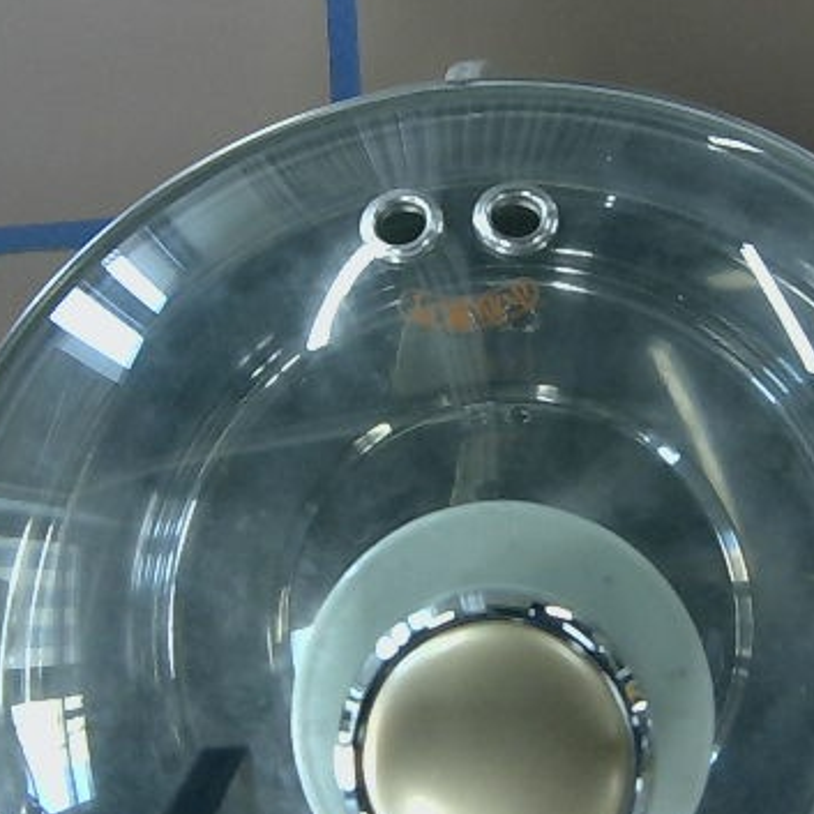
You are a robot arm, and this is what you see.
Prompt: the beige knob near (499, 743) less than 0.01 m from the end effector fingertips
True or false?
Response: false

